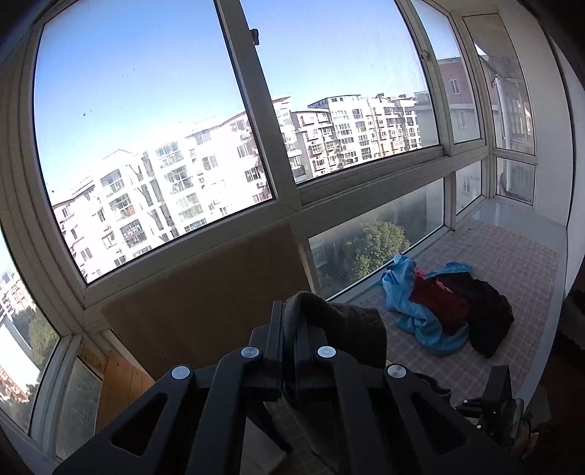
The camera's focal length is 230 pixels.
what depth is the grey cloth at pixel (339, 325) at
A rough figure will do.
12 cm
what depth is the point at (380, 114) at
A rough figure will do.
67 cm
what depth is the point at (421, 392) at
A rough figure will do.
5 cm
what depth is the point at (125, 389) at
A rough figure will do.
40 cm
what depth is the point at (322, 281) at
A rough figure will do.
80 cm
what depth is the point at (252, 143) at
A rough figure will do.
52 cm
